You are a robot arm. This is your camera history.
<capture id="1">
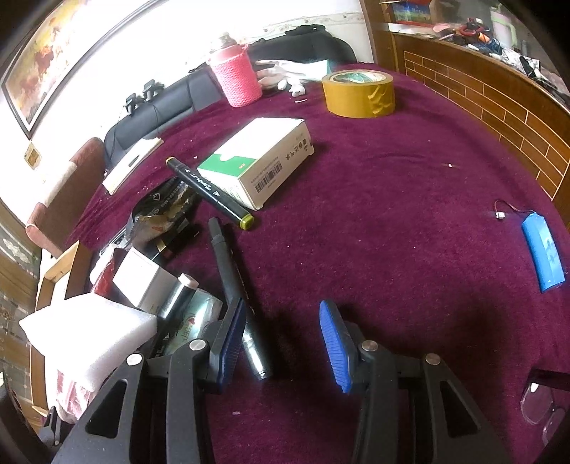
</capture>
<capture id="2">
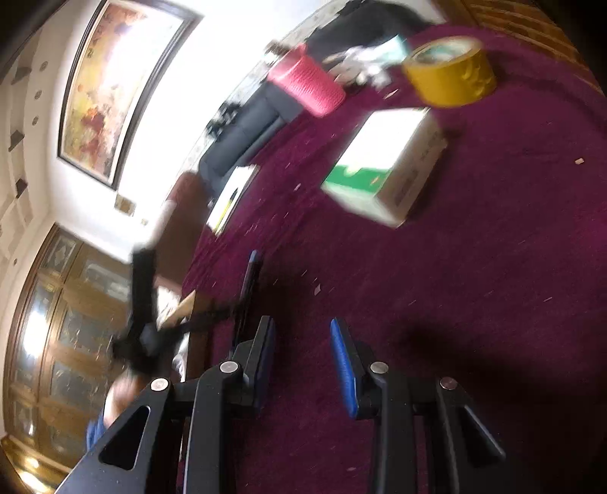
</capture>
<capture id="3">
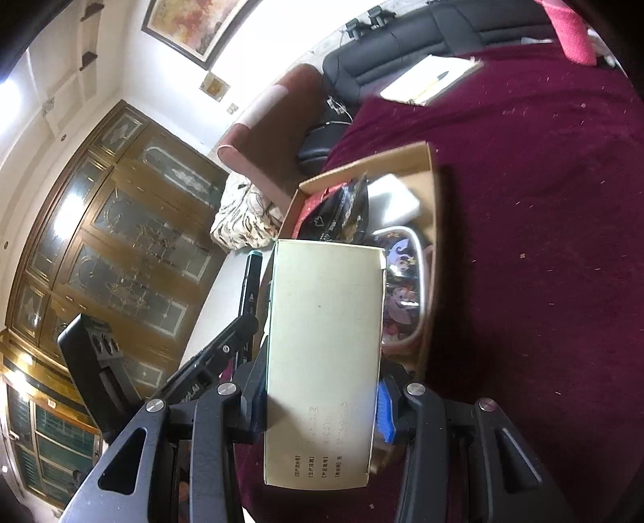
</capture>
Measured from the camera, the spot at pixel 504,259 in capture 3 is 0.150 meters away.
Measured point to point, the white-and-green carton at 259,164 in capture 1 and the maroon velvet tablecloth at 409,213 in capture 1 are 0.134 meters apart.
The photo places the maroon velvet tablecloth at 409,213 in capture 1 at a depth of 0.154 meters.
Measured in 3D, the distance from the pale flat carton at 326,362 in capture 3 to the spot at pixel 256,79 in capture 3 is 2.304 meters.
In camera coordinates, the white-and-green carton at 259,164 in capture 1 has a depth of 0.183 meters.
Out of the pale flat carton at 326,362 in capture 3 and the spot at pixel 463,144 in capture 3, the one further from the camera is the spot at pixel 463,144 in capture 3.
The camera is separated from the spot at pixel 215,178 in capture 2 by 1.550 meters.
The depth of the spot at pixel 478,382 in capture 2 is 0.090 meters.
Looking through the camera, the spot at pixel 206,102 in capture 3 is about 1.909 meters away.
